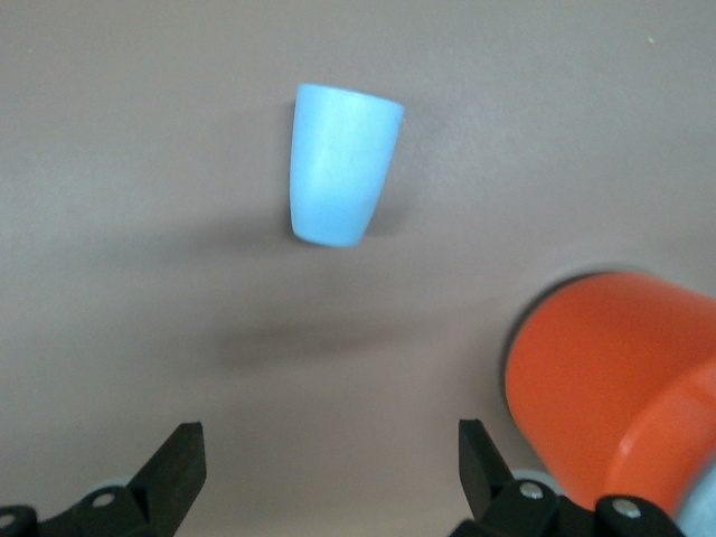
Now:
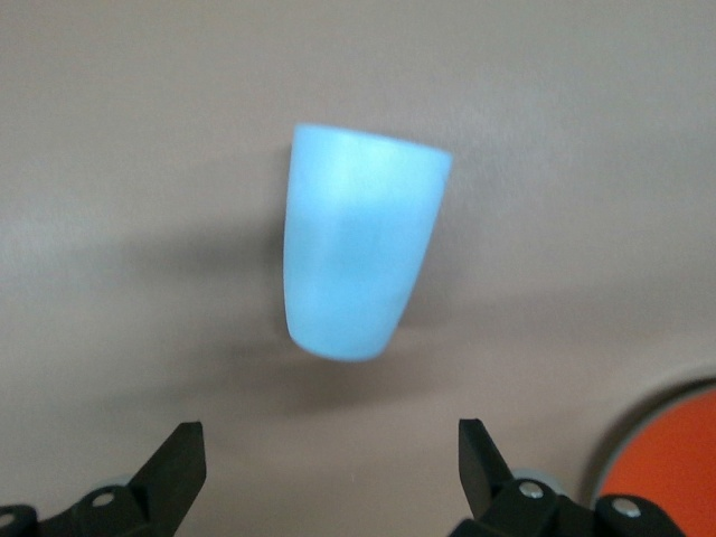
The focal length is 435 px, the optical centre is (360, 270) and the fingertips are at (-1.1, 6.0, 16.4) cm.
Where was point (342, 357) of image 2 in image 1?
[329, 243]
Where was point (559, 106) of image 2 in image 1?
[486, 73]
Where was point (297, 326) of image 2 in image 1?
[298, 221]
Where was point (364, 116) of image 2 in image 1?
[346, 79]
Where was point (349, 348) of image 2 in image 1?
[335, 237]
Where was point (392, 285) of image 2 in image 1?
[363, 193]
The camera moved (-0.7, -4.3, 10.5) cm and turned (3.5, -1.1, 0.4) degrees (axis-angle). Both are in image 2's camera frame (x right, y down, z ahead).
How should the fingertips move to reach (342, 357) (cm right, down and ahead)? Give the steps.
Match in image 1: (329, 243)
Lens distortion: small
Without the rotation = (329, 243) rotated by (-3.5, 1.1, -0.4) degrees = (337, 270)
Parallax in y = 270 − 357 = -87 px
Pixels from centre = 270 − 270 = 0 px
Depth = (focal length × move down − pixels from centre × move ahead) ÷ parallax = (435 × (-4.3) − 0 × 10.5) ÷ (-87) = (-1870.5 − 0) ÷ (-87) = -1870.5 ÷ (-87) = 21.5 cm
Right of the camera = (x − centre x) × depth ÷ focal length = (342 − 360) × 21.5 ÷ 435 = -0.9 cm
Down from the camera = (y − centre y) × depth ÷ focal length = (357 − 270) × 21.5 ÷ 435 = 4.3 cm
From the fingertips = (right, down, depth) − fingertips = (-0.9, 4.3, 21.5) − (-1.1, 6.0, 16.4) = (0.2, -1.7, 5.1) cm
Between the fingers? no
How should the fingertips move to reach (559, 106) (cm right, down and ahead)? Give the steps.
Match in image 1: (486, 73)
Lens distortion: small
Without the rotation = (486, 73) rotated by (-3.5, 1.1, -0.4) degrees = (491, 102)
Parallax in x = 491 − 559 = -68 px
Pixels from centre = 491 − 360 = 131 px
Depth = (focal length × move right − pixels from centre × move ahead) ÷ parallax = (435 × (-0.7) − 131 × 10.5) ÷ (-68) = (-304.5 − 1375.5) ÷ (-68) = -1680 ÷ (-68) = 24.7 cm
Right of the camera ≈ 11.5 cm
Down from the camera ≈ -9.4 cm
From the fingertips = (right, down, depth) − fingertips = (11.5, -9.4, 24.7) − (-1.1, 6.0, 16.4) = (12.6, -15.4, 8.3) cm
Between the fingers? no
